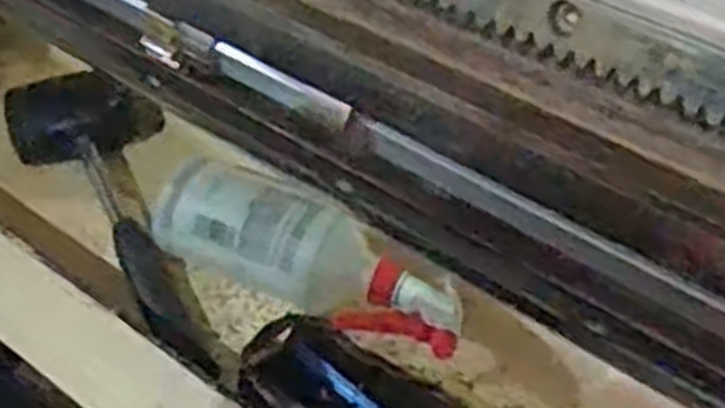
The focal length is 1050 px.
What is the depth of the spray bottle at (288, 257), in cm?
66.4
